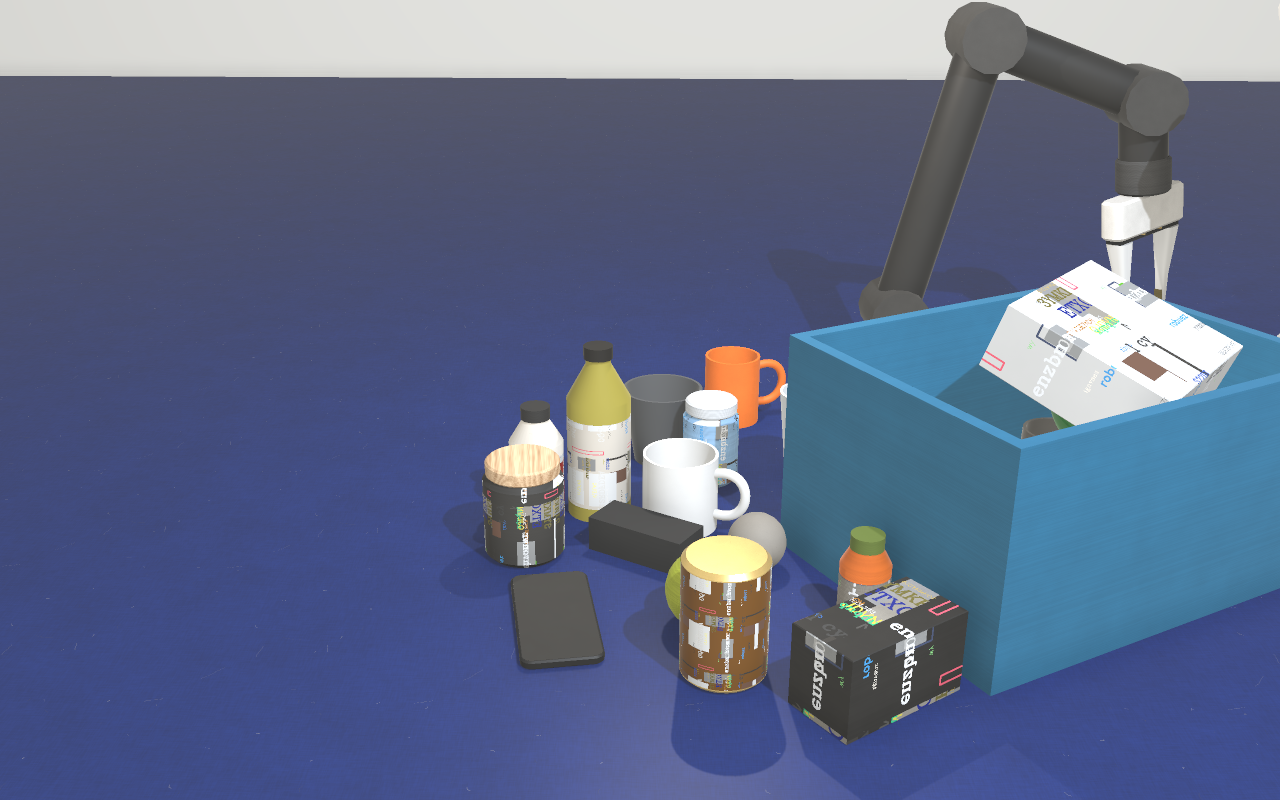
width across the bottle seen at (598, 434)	0.2 feet.
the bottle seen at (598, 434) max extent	0.6 feet.
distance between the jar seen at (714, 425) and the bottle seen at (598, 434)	0.5 feet.
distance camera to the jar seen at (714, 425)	4.5 feet.
